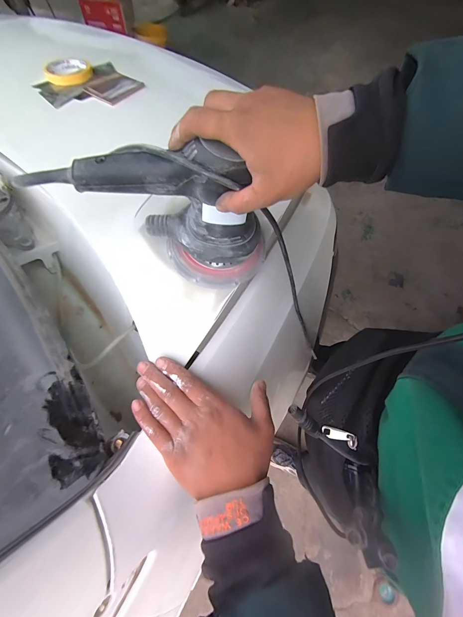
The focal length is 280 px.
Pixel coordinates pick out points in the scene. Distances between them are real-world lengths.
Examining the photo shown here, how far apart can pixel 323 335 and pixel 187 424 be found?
1211 mm

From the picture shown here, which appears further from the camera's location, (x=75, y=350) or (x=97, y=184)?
(x=75, y=350)

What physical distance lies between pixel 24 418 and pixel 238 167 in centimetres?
31.7

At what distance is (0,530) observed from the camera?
213mm

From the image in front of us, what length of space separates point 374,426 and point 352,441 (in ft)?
0.091

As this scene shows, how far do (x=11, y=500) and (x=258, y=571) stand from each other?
206 millimetres

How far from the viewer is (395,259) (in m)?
1.888

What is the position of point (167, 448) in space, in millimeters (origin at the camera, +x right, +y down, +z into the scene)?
(-66, 144, 286)

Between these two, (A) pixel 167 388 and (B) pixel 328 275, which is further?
(B) pixel 328 275

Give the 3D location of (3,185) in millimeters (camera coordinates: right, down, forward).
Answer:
(-428, -231, 524)

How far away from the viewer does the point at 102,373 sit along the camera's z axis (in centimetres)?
47.7

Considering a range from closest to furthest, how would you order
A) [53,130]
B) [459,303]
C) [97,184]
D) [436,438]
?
[436,438]
[97,184]
[53,130]
[459,303]

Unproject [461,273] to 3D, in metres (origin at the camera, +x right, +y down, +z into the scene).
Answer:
(1.536, -0.235, 1.862)

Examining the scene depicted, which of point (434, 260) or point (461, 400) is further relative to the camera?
point (434, 260)

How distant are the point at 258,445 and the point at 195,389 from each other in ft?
0.287

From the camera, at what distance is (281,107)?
229 mm

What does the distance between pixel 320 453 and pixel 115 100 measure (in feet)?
2.331

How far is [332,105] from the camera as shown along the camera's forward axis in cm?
22.8

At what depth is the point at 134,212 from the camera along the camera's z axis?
0.415 m

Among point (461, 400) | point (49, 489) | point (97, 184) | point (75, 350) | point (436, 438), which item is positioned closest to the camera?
point (436, 438)

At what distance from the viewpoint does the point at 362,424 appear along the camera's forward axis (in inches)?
11.72

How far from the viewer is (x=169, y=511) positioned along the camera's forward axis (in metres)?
0.289

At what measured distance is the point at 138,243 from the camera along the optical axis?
404 mm
